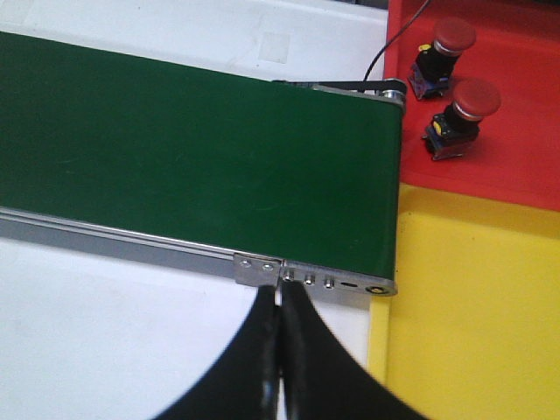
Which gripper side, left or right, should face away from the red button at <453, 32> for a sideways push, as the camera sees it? left
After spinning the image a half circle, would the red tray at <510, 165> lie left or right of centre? left
